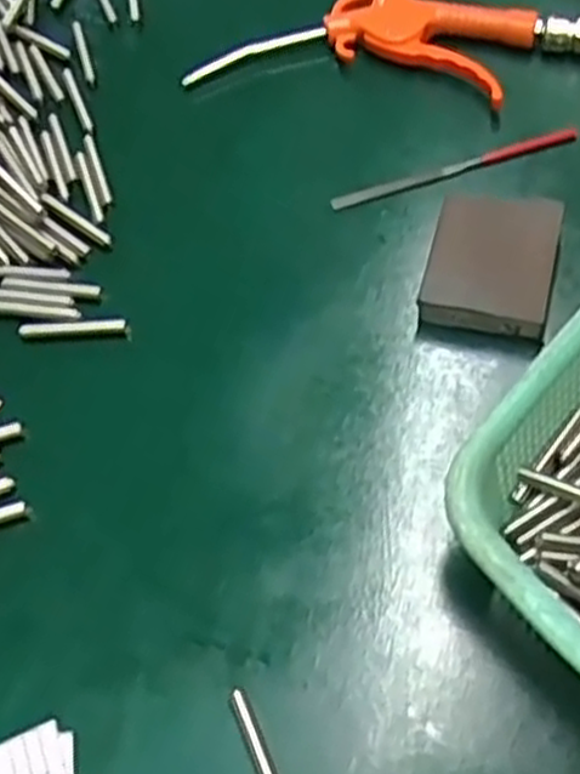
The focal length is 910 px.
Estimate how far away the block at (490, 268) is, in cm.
51.2
